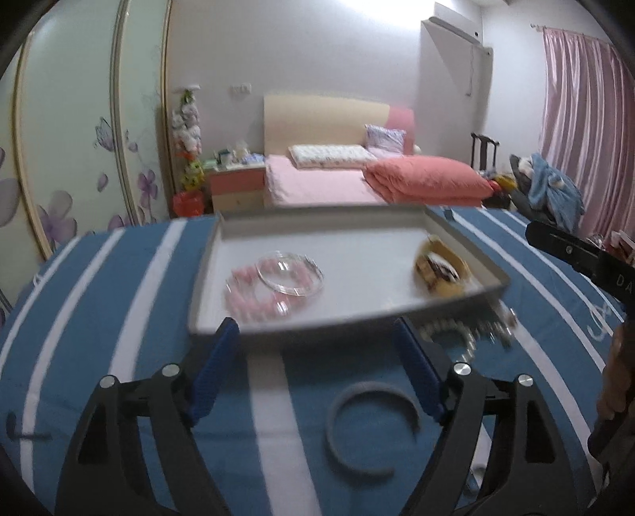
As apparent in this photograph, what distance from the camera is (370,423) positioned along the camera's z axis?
0.444 ft

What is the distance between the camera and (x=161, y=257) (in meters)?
0.28

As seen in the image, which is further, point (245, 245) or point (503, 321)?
point (245, 245)

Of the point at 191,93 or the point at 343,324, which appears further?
the point at 191,93

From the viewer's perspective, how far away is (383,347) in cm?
19.0

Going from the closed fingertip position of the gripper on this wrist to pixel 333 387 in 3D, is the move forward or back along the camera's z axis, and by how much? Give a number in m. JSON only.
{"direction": "forward", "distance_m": 0.029}

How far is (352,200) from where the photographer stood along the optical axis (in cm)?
128.0

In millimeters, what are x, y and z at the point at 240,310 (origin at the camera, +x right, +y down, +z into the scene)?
(-69, 47, 209)

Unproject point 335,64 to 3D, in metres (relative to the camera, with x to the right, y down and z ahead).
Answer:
(0.162, -1.735, 1.669)

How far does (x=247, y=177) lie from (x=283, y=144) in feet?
1.53

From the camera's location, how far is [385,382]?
16.3cm

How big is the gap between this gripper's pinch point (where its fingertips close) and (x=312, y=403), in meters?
0.07

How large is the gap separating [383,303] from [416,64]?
2725mm

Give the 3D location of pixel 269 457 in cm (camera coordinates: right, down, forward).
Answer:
(-2.9, 12.3, 11.3)

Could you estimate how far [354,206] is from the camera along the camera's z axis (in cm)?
35.5

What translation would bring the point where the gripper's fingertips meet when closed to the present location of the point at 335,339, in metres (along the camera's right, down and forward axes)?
(0.015, 0.028, 0.053)

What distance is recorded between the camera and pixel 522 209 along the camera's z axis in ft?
4.72

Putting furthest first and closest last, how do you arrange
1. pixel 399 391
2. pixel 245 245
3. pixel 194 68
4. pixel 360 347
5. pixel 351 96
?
1. pixel 351 96
2. pixel 194 68
3. pixel 245 245
4. pixel 360 347
5. pixel 399 391

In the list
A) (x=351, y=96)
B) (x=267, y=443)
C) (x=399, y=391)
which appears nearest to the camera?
(x=267, y=443)

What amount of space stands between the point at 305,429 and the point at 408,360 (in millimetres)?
96

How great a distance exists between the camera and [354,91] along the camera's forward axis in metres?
1.85

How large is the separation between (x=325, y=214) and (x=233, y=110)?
1.96 meters

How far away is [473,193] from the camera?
3.888ft

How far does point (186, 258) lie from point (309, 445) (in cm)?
25.5

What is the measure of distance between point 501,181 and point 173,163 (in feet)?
9.91

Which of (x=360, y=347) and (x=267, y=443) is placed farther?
(x=360, y=347)

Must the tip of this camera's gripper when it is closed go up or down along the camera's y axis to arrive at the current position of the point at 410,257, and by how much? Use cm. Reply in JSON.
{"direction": "up", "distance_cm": 3.7}
